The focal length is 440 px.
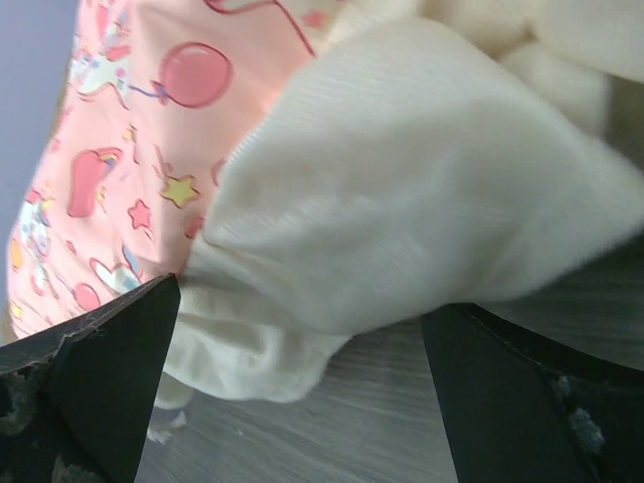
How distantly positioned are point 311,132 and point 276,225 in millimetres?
26

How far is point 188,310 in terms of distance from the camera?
0.515 ft

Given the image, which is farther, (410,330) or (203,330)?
(410,330)

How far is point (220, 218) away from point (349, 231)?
0.116 feet

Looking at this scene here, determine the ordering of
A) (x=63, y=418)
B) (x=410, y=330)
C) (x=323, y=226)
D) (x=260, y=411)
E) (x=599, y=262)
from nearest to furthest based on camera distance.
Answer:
(x=63, y=418), (x=323, y=226), (x=599, y=262), (x=410, y=330), (x=260, y=411)

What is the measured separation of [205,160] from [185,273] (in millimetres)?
40

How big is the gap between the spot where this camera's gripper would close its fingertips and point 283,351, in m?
0.041

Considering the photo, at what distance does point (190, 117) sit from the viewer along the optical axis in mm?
119

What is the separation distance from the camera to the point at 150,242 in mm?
135

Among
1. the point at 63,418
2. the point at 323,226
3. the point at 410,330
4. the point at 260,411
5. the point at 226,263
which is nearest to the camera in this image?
the point at 63,418

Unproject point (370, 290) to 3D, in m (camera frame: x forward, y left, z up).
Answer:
(0.116, -0.013, -0.013)

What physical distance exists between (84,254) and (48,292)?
4.8cm

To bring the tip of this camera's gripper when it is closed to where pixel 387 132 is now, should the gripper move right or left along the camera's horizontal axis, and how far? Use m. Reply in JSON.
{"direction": "right", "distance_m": 0.022}

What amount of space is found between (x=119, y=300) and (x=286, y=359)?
8.3 cm

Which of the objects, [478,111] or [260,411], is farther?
[260,411]

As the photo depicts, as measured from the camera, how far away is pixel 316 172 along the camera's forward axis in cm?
10.0

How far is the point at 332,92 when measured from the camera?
0.300ft

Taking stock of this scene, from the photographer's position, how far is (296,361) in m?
0.185

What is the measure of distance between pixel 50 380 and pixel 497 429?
0.088m

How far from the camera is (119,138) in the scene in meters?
0.159

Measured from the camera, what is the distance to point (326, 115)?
0.093 meters

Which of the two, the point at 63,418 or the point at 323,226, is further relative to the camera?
the point at 323,226

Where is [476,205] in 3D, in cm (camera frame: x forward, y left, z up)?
(9.3, -3.2, 0.8)

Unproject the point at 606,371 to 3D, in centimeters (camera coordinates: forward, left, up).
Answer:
(7.5, -4.8, -2.2)

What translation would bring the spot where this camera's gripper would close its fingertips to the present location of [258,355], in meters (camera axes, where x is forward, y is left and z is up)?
(0.029, 0.018, -0.030)

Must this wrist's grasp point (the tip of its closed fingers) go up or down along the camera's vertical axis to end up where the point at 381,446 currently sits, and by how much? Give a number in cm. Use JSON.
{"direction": "down", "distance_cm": 8.5}

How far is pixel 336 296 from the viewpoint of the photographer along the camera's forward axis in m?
0.123
